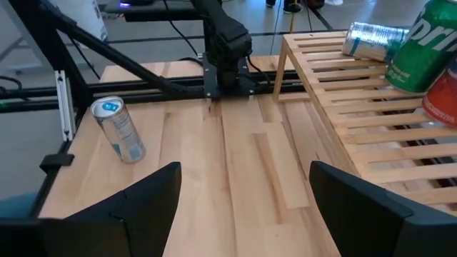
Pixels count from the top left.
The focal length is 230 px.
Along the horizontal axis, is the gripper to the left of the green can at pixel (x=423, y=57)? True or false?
True.
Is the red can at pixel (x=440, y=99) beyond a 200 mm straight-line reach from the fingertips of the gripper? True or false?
True.
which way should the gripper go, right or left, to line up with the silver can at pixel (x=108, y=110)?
Left.
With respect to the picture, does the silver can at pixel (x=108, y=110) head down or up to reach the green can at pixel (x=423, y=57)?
Up.
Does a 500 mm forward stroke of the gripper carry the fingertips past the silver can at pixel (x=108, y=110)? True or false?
True.
